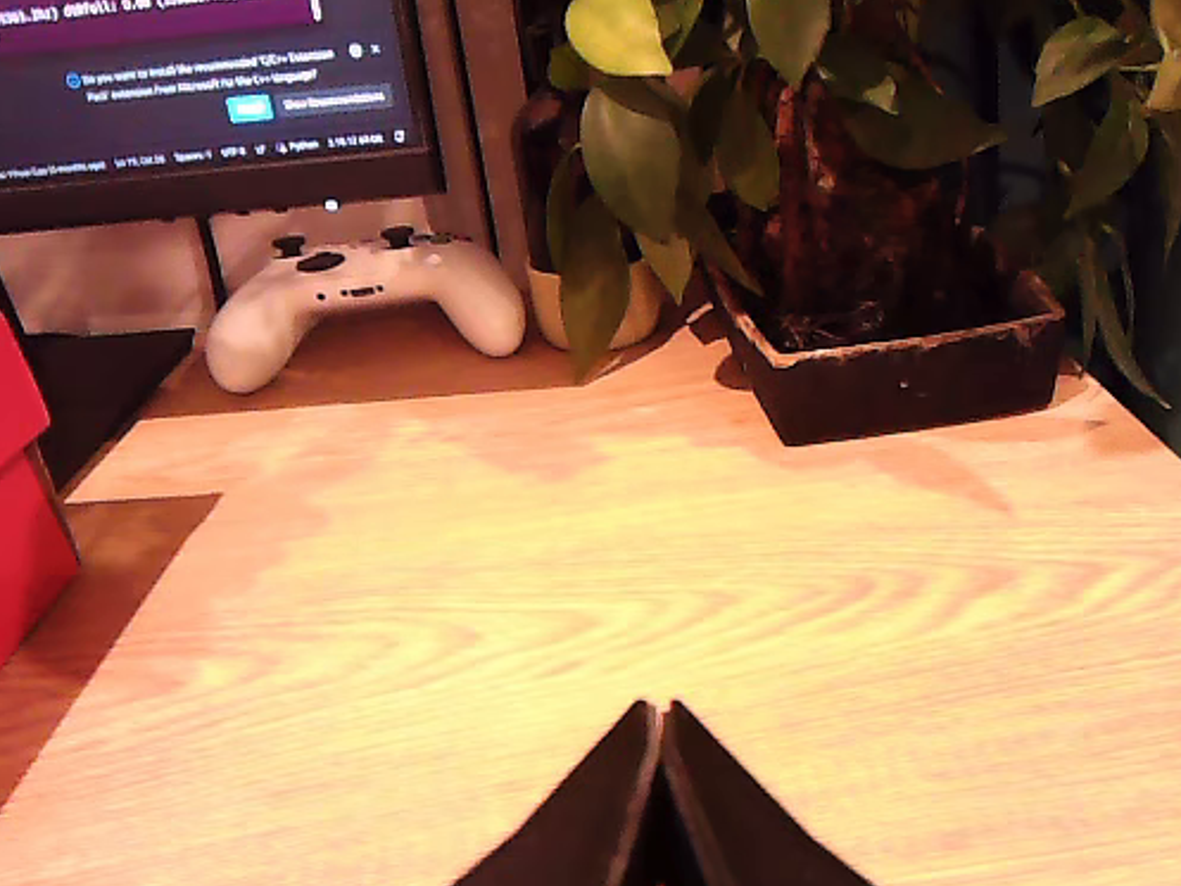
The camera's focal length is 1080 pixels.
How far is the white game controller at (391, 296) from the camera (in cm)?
53.1
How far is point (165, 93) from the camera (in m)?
0.405
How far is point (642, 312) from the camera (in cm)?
53.5
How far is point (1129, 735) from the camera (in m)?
0.295
